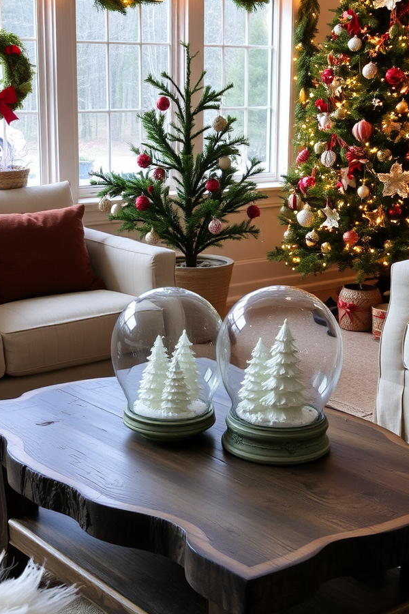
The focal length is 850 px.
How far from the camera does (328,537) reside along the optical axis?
1506 millimetres

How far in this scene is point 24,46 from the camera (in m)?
4.18

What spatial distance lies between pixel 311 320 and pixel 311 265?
2.89 metres

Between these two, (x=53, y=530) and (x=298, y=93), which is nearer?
(x=53, y=530)

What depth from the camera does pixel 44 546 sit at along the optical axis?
1962 millimetres

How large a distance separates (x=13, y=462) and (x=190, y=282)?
7.81 ft

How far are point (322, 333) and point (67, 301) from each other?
5.17 ft

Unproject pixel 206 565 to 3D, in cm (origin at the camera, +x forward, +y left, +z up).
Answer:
(144, 0, -42)

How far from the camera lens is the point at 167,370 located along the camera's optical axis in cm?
194

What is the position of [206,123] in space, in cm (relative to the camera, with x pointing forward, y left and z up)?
(486, -1, 106)

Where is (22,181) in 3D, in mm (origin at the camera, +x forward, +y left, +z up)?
(3816, 827, 569)

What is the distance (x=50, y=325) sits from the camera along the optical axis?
3.01 m

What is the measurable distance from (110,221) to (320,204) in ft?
3.79

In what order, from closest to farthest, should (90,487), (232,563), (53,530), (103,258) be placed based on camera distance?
(232,563) → (90,487) → (53,530) → (103,258)

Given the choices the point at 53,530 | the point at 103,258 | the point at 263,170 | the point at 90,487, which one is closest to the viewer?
the point at 90,487

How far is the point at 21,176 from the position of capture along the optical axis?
3.79 meters

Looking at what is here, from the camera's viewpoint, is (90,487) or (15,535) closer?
(90,487)

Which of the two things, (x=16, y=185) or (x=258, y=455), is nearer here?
(x=258, y=455)

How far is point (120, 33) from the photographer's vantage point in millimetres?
4499

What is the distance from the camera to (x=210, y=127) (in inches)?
164

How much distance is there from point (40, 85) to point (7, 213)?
1.00 metres

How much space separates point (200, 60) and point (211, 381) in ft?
10.5

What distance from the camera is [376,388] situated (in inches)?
145
